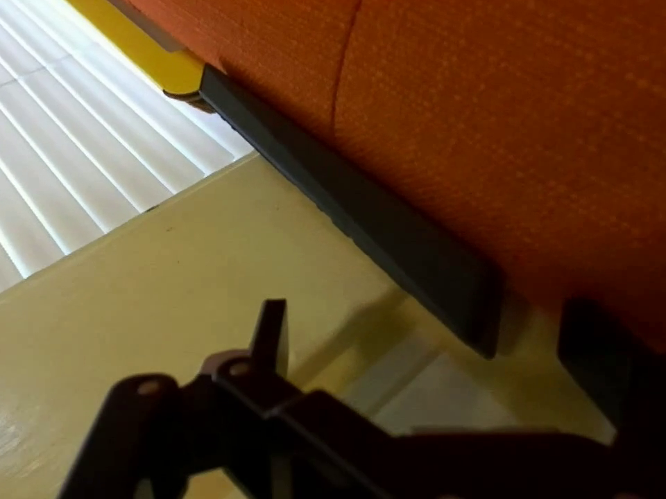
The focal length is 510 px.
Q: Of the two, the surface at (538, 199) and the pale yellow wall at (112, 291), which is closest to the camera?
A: surface at (538, 199)
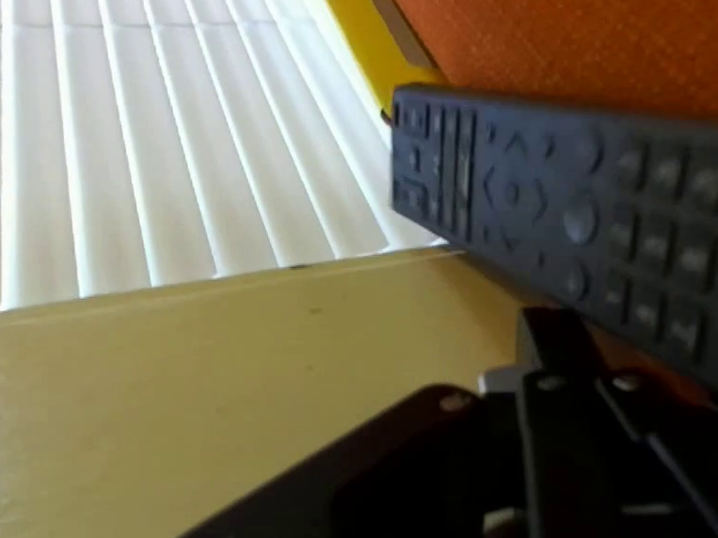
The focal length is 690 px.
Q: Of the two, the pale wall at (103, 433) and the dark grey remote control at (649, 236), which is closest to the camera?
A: dark grey remote control
